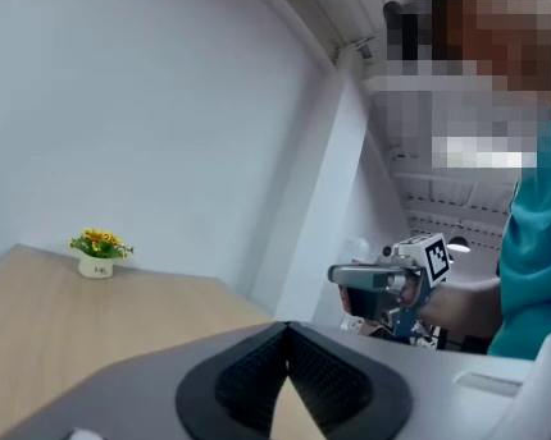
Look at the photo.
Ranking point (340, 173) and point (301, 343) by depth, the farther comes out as point (340, 173).
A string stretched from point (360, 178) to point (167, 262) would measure 216.9 centimetres.
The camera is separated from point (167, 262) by 86.6 centimetres.
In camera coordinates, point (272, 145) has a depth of 118.2 centimetres.
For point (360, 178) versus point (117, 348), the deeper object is point (360, 178).
